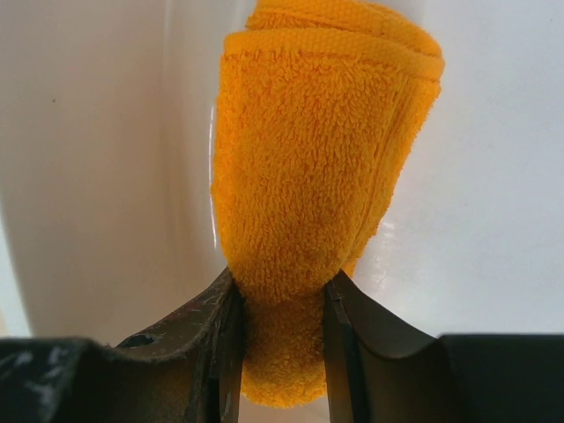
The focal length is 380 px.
Question: Can you tell me whether the point at x=554, y=293 or the point at x=297, y=328 is closer to the camera?
Answer: point at x=297, y=328

Question: Can you tell how far the point at x=259, y=22 is from the camera (cm)? Just the number.
Answer: 10.6

Question: depth from camera for the point at x=333, y=266
(Unit: cm) Just the number.
Answer: 11.8

Question: How far is the point at x=259, y=22 away from the point at x=304, y=255 (cm)? Just the number.
Answer: 6.7

